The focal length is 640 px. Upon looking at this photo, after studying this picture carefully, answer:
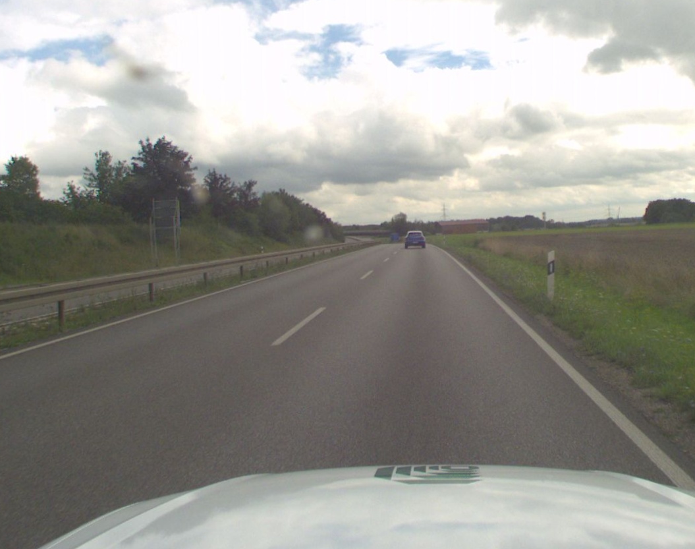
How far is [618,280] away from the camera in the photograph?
55.7ft

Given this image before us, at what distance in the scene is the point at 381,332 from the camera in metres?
9.59

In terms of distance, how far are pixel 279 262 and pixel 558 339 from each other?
24.4 metres

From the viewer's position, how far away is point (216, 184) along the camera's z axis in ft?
257

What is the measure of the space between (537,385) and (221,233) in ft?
243

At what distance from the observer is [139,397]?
6459 millimetres

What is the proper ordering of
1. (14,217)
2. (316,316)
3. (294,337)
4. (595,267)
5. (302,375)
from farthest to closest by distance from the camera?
(14,217) > (595,267) > (316,316) > (294,337) > (302,375)

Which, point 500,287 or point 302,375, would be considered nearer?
point 302,375

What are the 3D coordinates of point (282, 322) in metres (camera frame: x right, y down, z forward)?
(-1.03, 0.78, 11.10)

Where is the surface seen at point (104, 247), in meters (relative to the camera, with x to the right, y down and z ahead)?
(-18.17, -2.19, 51.17)

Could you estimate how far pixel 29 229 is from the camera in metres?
47.6

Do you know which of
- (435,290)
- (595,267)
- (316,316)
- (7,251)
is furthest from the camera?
(7,251)

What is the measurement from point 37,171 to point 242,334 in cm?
5199

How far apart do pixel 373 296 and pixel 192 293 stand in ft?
18.5

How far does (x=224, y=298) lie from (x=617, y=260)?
503 inches

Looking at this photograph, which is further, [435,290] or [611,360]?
[435,290]

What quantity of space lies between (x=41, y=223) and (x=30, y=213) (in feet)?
3.60

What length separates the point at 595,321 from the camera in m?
8.95

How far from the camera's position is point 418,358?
7530 millimetres

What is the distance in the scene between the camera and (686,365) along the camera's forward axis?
547 cm

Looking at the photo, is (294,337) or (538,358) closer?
(538,358)

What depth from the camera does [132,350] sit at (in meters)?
9.11

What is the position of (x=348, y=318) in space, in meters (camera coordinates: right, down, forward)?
(0.09, 0.73, 11.14)
